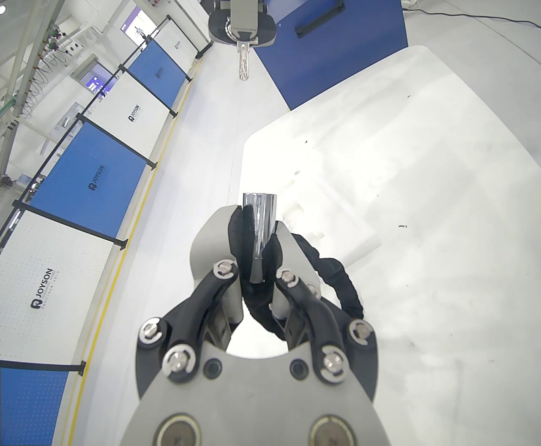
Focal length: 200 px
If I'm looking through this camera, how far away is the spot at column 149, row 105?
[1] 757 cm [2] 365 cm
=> 2
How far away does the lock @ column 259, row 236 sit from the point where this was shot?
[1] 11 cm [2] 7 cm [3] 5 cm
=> 1
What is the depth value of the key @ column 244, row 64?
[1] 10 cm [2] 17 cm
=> 2
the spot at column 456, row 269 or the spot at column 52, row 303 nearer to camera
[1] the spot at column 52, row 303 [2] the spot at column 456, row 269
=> 2
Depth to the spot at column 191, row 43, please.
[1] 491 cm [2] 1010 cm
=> 1
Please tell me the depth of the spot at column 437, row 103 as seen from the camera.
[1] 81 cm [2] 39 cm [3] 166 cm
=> 2
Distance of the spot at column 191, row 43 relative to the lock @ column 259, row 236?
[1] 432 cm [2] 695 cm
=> 2
